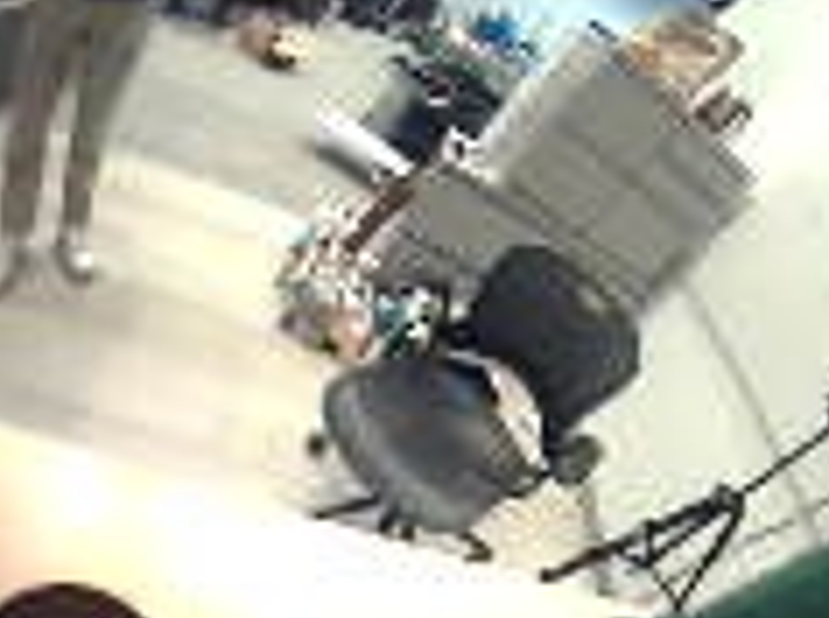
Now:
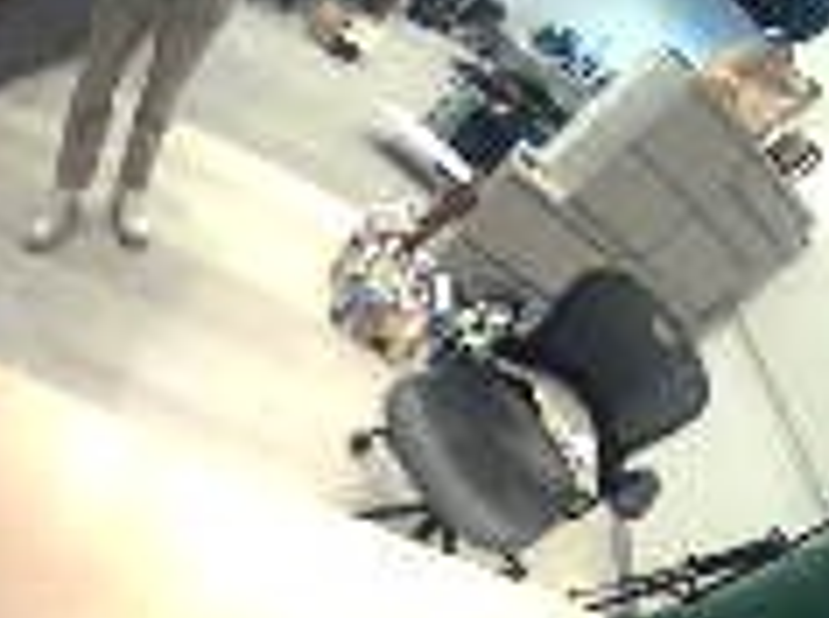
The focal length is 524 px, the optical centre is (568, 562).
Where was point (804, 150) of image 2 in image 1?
[732, 108]
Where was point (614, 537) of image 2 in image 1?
[568, 508]
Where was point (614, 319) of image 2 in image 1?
[543, 291]
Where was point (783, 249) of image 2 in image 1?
[723, 209]
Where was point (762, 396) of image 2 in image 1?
[703, 354]
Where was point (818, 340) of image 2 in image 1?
[760, 294]
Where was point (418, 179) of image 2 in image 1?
[358, 179]
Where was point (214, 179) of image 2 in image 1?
[156, 205]
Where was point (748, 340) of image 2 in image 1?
[690, 301]
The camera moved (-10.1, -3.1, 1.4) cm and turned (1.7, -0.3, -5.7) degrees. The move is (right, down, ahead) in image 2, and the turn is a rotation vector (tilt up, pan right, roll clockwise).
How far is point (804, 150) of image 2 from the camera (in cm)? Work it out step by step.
In image 1: (732, 108)
Lens distortion: too large to triangulate
Depth ~ 162.1 cm
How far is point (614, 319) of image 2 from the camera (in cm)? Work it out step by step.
In image 1: (543, 291)
Lens distortion: too large to triangulate
Depth ~ 119.0 cm
